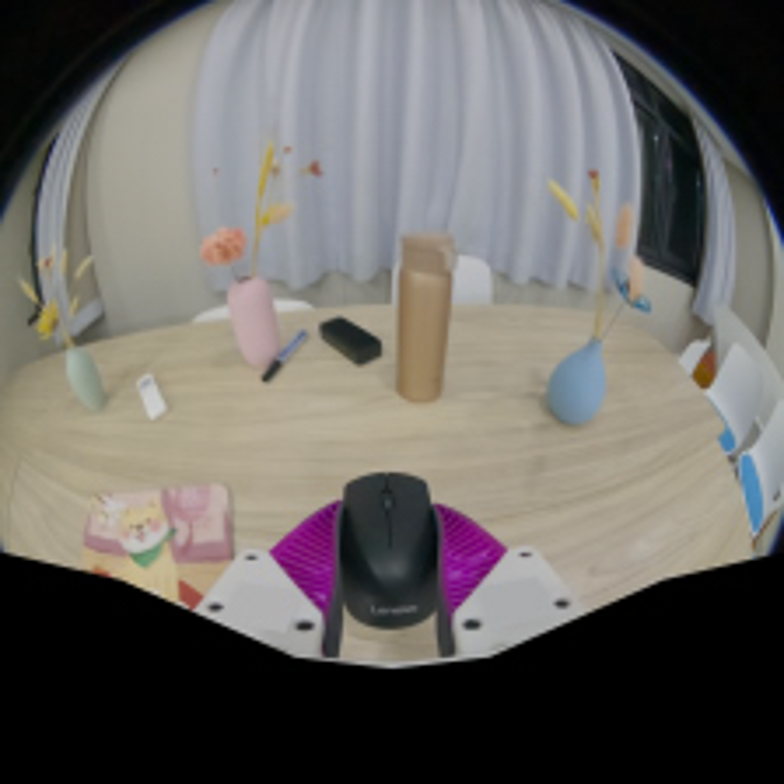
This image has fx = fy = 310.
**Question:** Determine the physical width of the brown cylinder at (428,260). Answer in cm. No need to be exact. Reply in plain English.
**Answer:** I'd put it at 5 centimeters.

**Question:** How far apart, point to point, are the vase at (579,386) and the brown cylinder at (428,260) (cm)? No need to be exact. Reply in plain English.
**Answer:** I get 24 centimeters.

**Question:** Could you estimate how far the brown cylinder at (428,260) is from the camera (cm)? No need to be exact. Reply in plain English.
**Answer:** Its depth is about 30 centimeters.

